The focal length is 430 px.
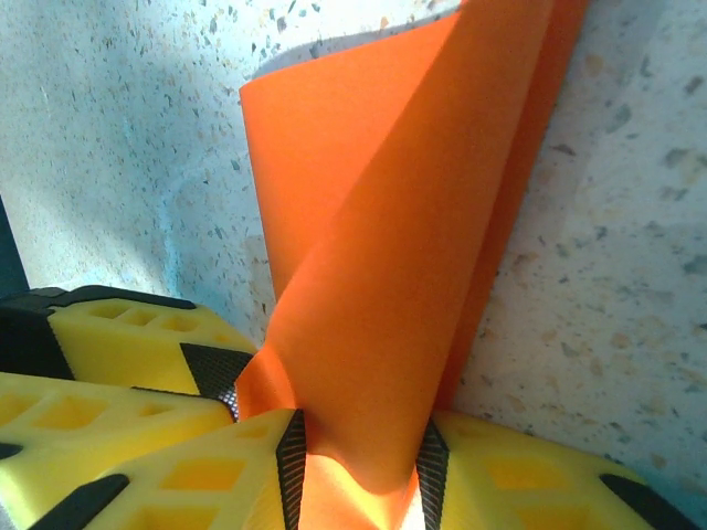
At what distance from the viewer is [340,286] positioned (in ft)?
0.28

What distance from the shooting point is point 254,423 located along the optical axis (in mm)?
81

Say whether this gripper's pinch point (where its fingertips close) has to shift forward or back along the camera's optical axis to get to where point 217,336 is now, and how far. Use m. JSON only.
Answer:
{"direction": "forward", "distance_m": 0.026}

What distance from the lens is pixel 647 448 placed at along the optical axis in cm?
6.2

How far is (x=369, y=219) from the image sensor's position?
75 millimetres

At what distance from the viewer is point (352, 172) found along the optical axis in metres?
0.08

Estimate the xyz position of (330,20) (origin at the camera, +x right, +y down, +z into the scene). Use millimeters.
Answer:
(-5, -48, 82)

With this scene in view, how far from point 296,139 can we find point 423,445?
0.225ft

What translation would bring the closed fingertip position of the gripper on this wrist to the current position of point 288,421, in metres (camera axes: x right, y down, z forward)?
(-0.014, -0.006, -0.011)

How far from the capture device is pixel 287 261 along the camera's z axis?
10.7 centimetres

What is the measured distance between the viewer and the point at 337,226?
8.1 cm

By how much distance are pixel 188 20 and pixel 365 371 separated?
10.6 cm

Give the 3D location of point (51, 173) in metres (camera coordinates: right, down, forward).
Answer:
(-0.204, -0.064, 0.287)

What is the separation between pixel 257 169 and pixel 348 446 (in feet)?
0.23

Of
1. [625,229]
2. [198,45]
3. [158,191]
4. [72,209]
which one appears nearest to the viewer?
[625,229]

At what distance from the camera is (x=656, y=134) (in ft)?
0.17

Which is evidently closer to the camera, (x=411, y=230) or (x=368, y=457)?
(x=411, y=230)

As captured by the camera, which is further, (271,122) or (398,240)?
(271,122)

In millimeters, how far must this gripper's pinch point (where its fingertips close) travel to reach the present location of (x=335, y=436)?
8

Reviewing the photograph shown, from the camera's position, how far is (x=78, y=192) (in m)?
0.25

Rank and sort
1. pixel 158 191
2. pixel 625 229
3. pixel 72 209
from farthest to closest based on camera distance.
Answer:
1. pixel 72 209
2. pixel 158 191
3. pixel 625 229

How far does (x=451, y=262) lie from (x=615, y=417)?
0.03 metres

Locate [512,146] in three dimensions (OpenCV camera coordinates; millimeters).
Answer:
(23, -18, 62)

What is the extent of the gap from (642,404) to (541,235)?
2.8 cm

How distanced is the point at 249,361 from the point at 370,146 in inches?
2.58

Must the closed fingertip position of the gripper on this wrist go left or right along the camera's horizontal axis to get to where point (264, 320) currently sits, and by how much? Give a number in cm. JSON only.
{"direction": "left", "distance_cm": 2.9}
